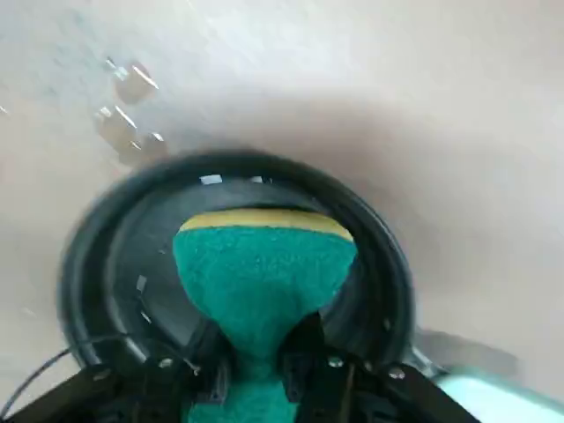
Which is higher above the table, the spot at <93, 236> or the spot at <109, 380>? The spot at <109, 380>.
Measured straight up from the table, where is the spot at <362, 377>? About 0.082 m.
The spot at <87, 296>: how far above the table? About 0.020 m.
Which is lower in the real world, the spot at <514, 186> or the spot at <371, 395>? The spot at <514, 186>.
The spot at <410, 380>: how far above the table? About 0.086 m.
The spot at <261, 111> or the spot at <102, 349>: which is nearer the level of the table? The spot at <261, 111>.
